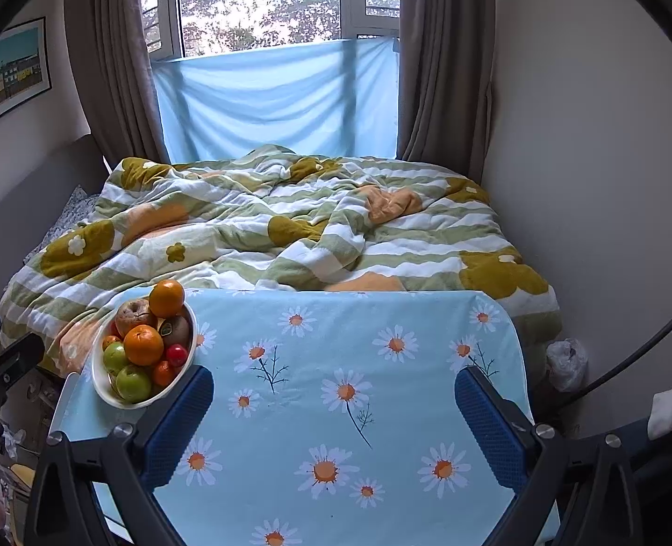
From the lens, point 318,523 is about 21 centimetres away.
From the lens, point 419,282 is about 66 centimetres away.
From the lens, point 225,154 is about 146 centimetres away.
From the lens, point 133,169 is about 93 centimetres away.
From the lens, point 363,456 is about 27 centimetres away.
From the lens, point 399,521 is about 21 centimetres away.
